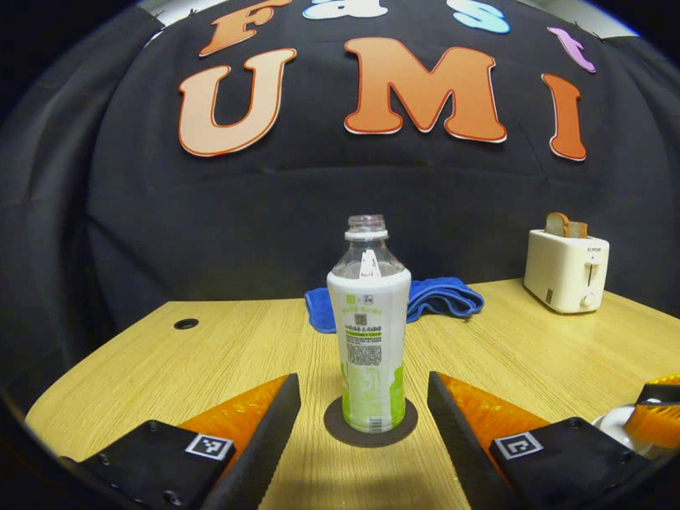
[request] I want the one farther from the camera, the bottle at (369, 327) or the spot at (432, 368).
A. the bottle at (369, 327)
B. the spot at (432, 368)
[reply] B
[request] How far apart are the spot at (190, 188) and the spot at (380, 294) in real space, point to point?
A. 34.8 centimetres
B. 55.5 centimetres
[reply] B
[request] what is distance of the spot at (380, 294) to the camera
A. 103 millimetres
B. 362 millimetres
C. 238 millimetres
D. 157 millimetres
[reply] D
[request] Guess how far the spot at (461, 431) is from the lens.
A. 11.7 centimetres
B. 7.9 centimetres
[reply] B
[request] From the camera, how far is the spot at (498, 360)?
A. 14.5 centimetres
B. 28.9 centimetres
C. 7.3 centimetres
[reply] B
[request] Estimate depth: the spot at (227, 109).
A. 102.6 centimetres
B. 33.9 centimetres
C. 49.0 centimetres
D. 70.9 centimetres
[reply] C
